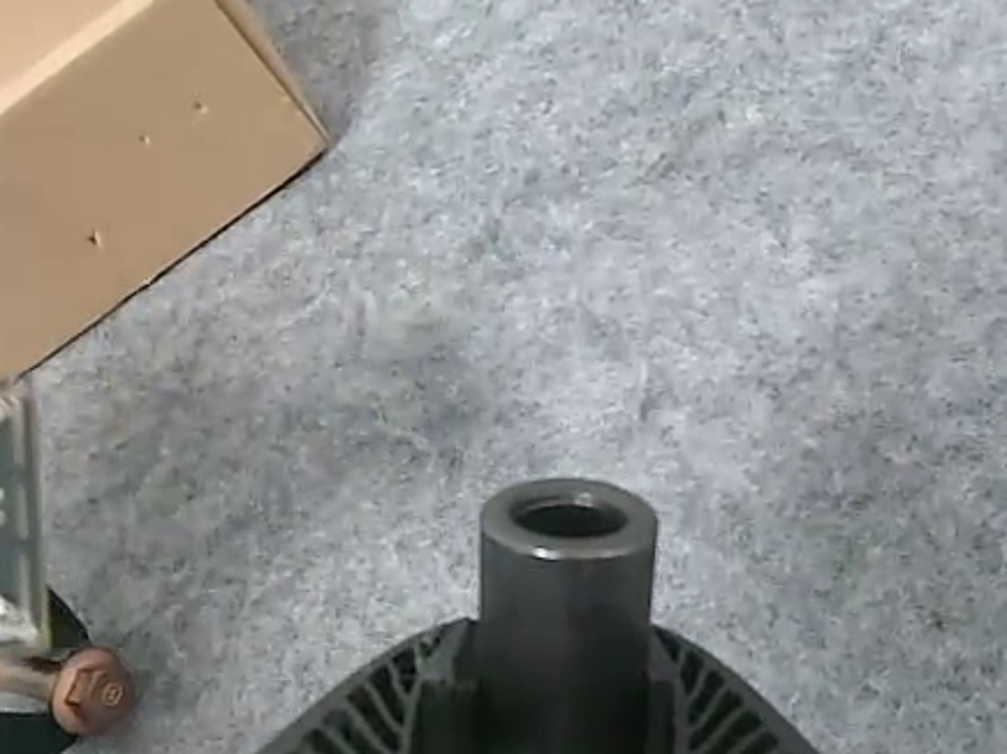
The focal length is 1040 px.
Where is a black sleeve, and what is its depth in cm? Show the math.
Pixel: (568, 623)
Edge pixels: (476, 653), (647, 661)
Apparent size = √((647 − 476)² + (661 − 653)²) = 171 px
Physical size ≈ 2.0 cm
Depth = focal length × physical size / apparent size = 1040 × 2.0 / 171 = 12.2 cm
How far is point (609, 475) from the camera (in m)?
0.248
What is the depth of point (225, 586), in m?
0.263
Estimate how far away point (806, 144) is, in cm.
26.7
